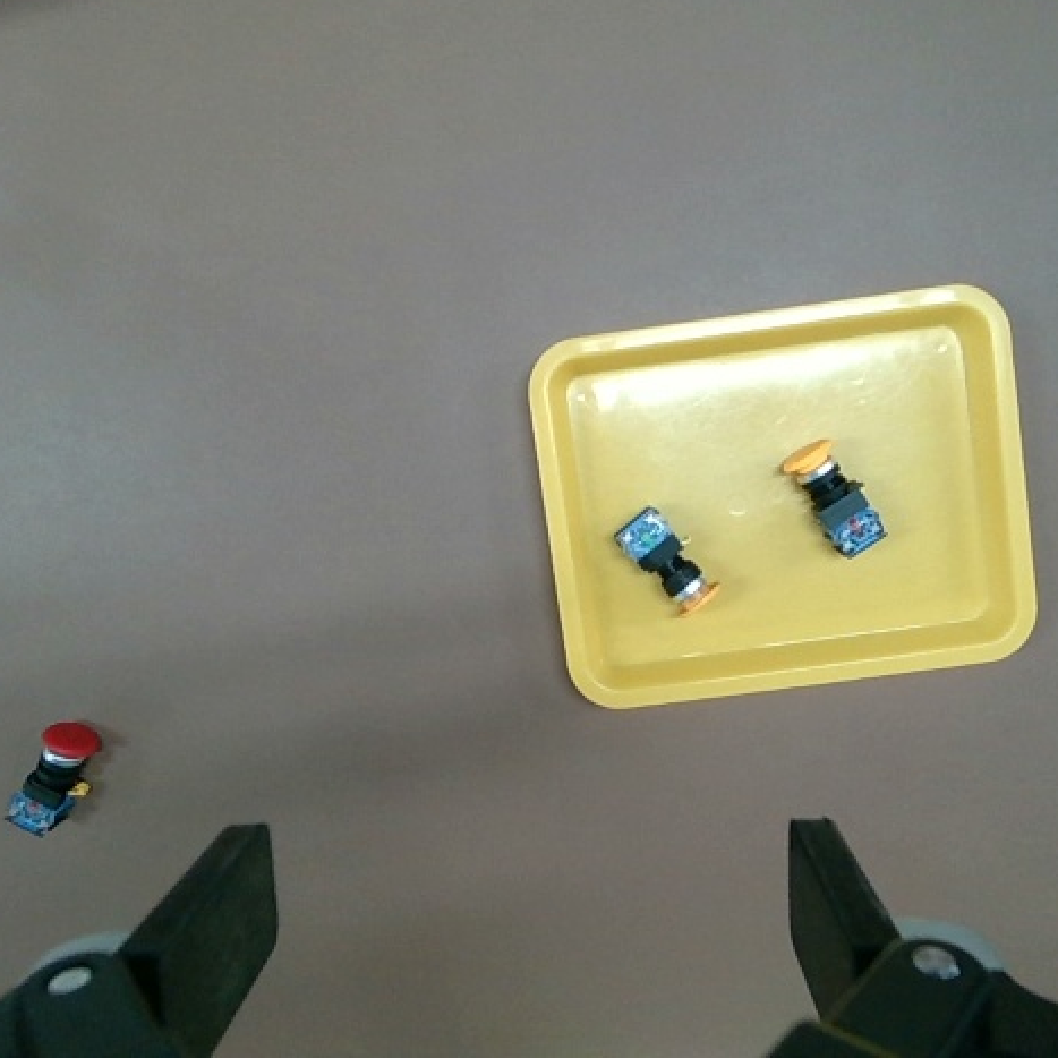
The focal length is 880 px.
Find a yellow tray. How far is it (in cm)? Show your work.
Pixel: (671, 417)
Edges: (549, 528), (1023, 466)
Size in pixels = √((1023 - 549)² + (528 - 466)²) = 478 px
True size ≈ 33.1 cm
Distance from the camera = focal length · true size / size in pixels = 880 · 33.1 / 478 = 60.9 cm
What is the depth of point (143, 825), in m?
0.673
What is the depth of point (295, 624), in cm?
65.5
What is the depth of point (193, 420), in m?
0.644
